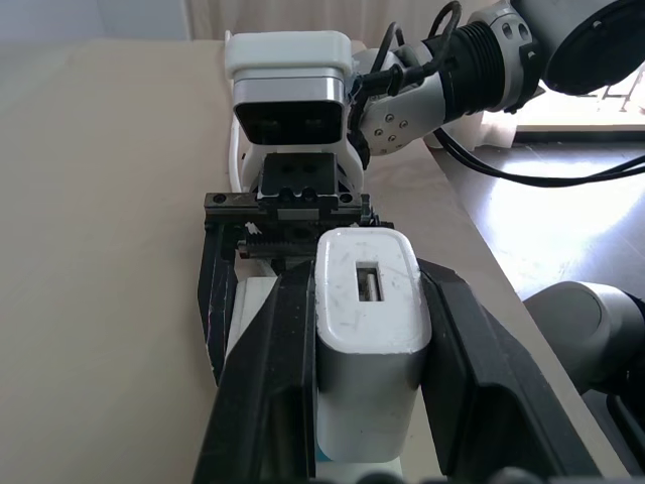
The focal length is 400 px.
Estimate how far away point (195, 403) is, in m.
0.165
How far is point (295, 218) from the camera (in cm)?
18.0
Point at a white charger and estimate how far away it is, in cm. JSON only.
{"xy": [367, 342], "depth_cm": 7.3}
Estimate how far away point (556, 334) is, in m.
0.354
